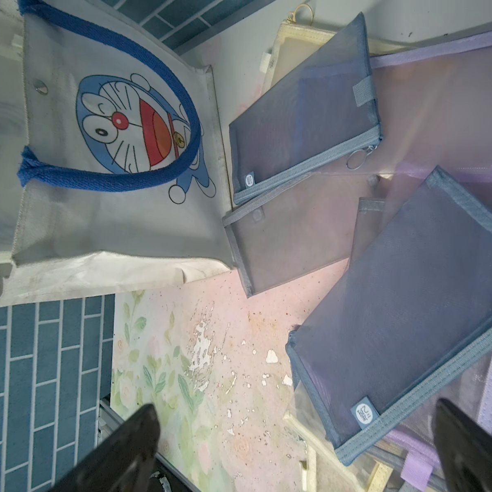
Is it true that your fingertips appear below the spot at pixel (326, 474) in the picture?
no

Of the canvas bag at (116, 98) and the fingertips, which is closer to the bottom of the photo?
the fingertips

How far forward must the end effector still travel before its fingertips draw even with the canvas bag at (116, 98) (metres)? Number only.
0.279

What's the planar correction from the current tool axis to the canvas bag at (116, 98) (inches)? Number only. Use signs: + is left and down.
7.5, -3.7

